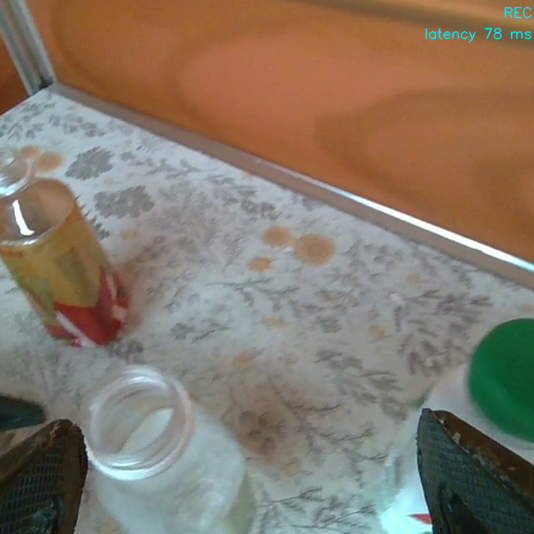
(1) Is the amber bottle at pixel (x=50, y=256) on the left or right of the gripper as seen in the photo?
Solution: Left
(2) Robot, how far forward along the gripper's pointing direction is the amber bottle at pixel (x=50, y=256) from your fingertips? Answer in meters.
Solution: 0.226 meters
